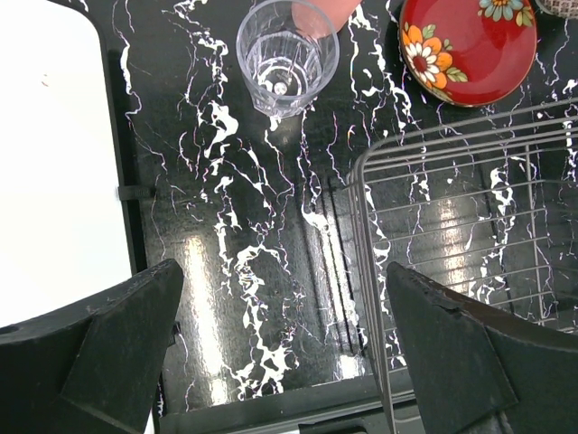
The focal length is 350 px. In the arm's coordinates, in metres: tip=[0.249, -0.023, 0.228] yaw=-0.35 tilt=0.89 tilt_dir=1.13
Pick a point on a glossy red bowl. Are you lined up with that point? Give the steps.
Glossy red bowl: pixel (468, 50)
Where the gripper would land if lowered vertically: (263, 242)
Offset right in the picture ≈ 0.223 m
Offset up in the picture ≈ 0.217 m
Picture right, in the arm's axes = (cos(yaw), sin(yaw)) = (cos(-0.35), sin(-0.35)) = (0.939, -0.343)
Picture up, in the arm's axes = (-sin(yaw), cos(yaw)) = (0.343, 0.939)
Move = offset right × picture right + offset up × picture up = 0.223 × (0.939, -0.343) + 0.217 × (0.343, 0.939) = (0.284, 0.127) m
New position = tip + move = (0.249, -0.023) + (0.284, 0.127) = (0.533, 0.104) m
Length of the move = √(0.284² + 0.127²) = 0.311 m
Lined up (within 0.02 m)? 0.311 ≥ 0.02, so no
